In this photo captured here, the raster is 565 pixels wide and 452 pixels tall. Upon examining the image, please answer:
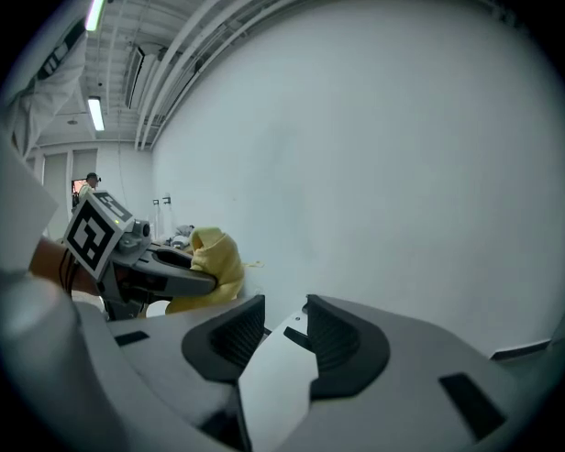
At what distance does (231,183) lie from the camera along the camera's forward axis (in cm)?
93.1

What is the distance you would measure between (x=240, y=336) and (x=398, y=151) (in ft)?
2.22

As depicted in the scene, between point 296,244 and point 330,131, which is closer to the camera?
point 330,131

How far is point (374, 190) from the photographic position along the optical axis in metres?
0.48

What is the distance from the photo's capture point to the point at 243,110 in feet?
2.55

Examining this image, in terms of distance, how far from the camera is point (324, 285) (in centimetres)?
66.4

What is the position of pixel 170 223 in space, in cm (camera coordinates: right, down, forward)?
(-190.4, -4.8, 198.3)

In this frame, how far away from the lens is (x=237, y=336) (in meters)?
0.07

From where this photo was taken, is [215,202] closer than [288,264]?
No

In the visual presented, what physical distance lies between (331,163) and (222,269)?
23.18 inches

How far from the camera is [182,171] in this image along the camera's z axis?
145.8 cm

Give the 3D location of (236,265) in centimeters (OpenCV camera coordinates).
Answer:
(-6.3, 5.3, 17.8)

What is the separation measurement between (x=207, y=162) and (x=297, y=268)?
3.763 ft

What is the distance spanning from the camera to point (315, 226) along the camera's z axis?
64.7 centimetres

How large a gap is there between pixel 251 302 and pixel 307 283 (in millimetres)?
694

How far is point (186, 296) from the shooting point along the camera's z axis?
0.454ft

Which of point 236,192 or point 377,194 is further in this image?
point 236,192

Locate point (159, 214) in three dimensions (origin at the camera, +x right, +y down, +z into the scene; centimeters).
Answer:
(-261.9, -25.5, 237.9)

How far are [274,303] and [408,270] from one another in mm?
804

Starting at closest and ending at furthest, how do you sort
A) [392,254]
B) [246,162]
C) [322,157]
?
[392,254] → [322,157] → [246,162]

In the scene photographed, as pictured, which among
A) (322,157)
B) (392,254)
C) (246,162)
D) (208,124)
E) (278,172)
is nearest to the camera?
(392,254)

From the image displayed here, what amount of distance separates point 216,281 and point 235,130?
1.04 meters

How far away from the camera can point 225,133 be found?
35.86 inches
